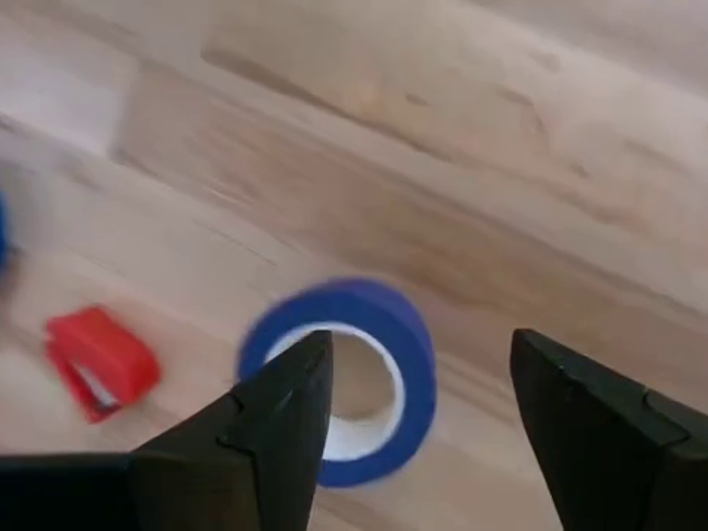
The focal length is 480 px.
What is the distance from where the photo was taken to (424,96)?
6.01 inches

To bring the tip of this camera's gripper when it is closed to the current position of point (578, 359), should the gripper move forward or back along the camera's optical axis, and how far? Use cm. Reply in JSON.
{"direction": "back", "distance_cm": 2.2}

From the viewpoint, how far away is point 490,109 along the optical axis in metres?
0.149

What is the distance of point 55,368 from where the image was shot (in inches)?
7.60

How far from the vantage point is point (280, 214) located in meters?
0.167

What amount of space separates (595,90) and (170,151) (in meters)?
0.143

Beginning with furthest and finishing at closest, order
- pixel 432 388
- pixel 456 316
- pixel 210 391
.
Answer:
pixel 210 391 → pixel 456 316 → pixel 432 388

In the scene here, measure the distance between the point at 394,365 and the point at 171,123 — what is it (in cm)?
11.4

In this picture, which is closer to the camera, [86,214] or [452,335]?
[452,335]

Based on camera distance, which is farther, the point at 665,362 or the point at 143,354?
the point at 143,354

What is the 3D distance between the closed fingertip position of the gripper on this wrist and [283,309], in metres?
0.054

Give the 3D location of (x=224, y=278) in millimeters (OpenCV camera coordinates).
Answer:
(-46, 4, 174)

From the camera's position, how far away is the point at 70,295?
0.616 ft

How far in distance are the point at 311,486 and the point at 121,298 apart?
127 millimetres

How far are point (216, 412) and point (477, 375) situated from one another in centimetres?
11.1

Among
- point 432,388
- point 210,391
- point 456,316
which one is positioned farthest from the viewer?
point 210,391

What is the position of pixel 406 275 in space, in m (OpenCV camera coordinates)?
(0.018, 0.003, 0.161)

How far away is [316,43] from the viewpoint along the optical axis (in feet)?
0.518

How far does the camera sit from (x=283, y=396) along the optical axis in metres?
0.074

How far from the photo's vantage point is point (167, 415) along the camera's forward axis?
18.5 cm

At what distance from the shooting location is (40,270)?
0.189 m

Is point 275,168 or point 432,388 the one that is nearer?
point 432,388

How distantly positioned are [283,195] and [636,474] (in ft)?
0.435

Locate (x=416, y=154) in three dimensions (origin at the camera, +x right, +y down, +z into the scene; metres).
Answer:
(0.021, -0.036, 0.155)

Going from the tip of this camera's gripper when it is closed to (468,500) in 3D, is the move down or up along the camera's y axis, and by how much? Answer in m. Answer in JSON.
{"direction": "down", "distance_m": 0.065}

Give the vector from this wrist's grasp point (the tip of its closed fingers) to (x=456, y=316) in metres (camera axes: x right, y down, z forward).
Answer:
(0.017, -0.002, 0.051)

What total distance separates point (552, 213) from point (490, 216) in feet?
0.064
